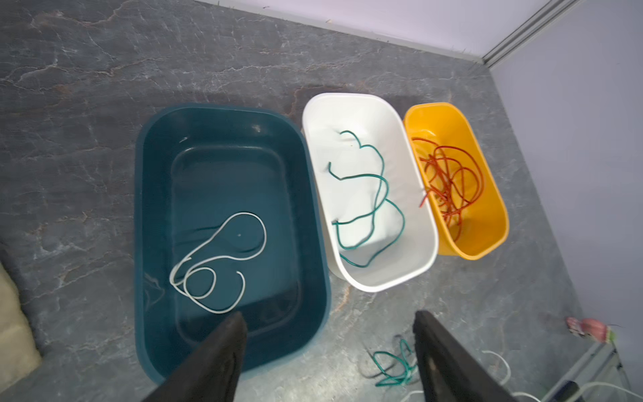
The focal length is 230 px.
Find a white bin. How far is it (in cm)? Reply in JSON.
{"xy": [360, 113], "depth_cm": 35.5}
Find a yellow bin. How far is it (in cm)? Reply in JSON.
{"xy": [436, 122], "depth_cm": 43.9}
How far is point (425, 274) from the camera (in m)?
0.37
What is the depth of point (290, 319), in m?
0.27
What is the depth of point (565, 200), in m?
0.56
